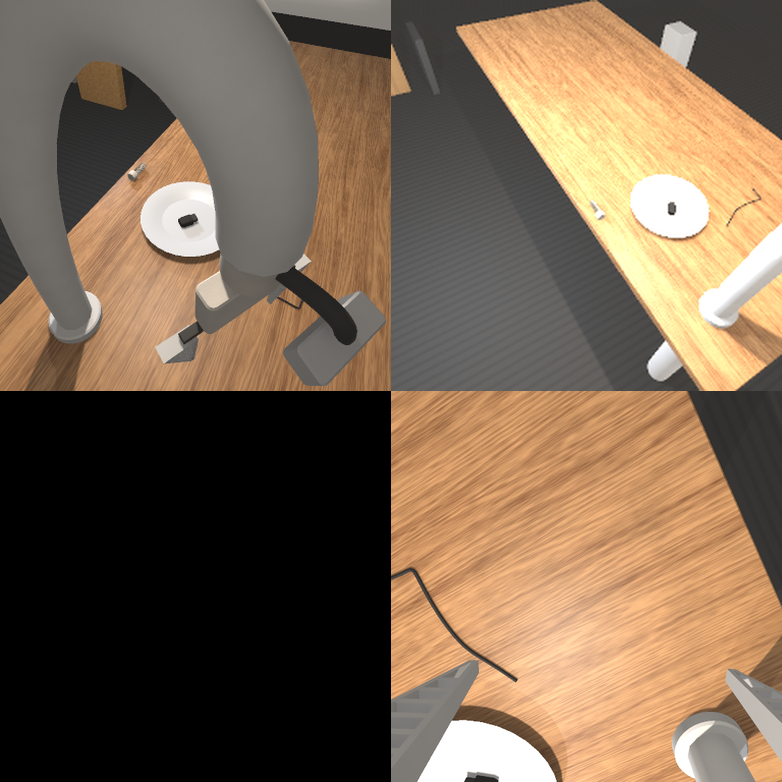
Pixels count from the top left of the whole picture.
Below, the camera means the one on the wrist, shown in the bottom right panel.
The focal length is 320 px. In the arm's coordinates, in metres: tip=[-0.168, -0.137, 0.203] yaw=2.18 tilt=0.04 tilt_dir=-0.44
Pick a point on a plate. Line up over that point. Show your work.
Plate: pixel (485, 759)
Spot straight below the gripper: (600, 563)
Gap right in the picture ≈ -0.139 m
Gap up in the picture ≈ -0.270 m
Picture right, in the arm's axes = (cos(yaw), sin(yaw)) = (cos(2.18), sin(2.18)) = (-0.572, 0.820)
Picture up, in the arm's axes = (-sin(yaw), cos(yaw)) = (-0.820, -0.572)
Move = gap right * picture right + gap up * picture up = -0.139 * (-0.572, 0.820) + (-0.270) * (-0.820, -0.572) = (0.301, 0.040) m
Target = tip + move = (-0.168, -0.137) + (0.301, 0.040) = (0.133, -0.097) m
Distance to move = sqrt(0.301^2 + 0.040^2) = 0.304 m
Already lined up (within 0.02 m)? 0.304 >= 0.02, so no
